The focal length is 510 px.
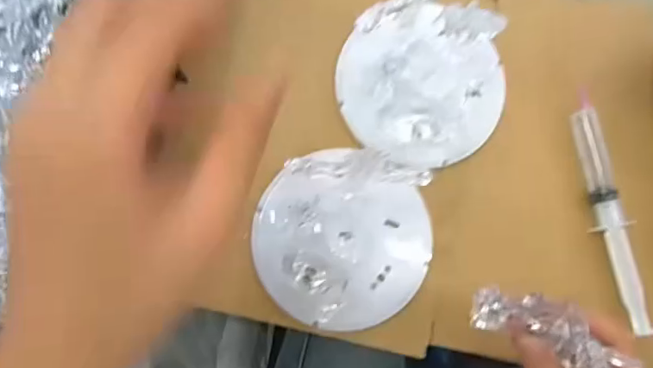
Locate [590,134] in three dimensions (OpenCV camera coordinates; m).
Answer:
(0.204, -0.038, 0.393)

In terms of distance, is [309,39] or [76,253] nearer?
[76,253]

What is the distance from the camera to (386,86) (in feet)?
1.250

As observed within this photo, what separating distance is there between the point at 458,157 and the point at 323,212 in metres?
0.114

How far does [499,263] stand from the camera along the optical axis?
15.18 inches

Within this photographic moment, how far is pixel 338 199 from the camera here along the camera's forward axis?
37.1cm

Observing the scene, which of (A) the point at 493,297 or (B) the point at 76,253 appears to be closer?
(B) the point at 76,253

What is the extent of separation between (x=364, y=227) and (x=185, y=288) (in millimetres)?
229

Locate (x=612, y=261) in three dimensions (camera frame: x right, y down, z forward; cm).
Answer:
(21.6, 5.8, 38.1)

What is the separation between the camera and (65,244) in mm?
138

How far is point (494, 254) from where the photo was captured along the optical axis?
38.7cm

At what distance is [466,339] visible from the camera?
37.6cm

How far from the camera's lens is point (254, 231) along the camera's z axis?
0.372m

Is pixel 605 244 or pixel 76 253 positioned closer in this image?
pixel 76 253

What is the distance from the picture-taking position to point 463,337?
377 mm

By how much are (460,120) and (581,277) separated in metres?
0.151

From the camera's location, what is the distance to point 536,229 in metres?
0.391

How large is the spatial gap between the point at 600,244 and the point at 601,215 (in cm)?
2.2

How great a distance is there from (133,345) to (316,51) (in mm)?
299

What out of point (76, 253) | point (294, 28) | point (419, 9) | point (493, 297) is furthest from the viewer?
point (294, 28)

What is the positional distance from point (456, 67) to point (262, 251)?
20.2 centimetres

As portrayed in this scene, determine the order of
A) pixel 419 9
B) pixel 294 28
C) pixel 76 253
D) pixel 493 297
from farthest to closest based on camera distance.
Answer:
pixel 294 28 > pixel 419 9 > pixel 493 297 > pixel 76 253

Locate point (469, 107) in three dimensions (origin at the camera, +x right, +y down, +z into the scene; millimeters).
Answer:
(111, -59, 395)
